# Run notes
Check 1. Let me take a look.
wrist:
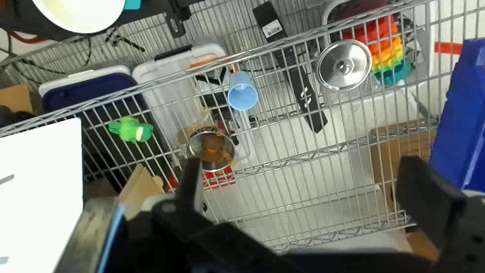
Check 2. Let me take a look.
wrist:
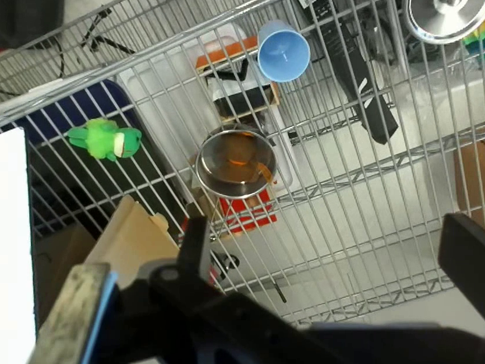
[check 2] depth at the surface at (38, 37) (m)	1.059
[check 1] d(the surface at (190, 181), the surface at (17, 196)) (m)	0.640
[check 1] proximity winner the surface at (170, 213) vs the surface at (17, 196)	surface at (170, 213)
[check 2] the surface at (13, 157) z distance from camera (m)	0.492
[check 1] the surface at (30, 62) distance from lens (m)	1.316
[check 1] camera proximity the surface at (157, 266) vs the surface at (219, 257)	surface at (219, 257)
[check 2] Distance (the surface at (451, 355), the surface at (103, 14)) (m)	1.165
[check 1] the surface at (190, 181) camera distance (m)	0.131
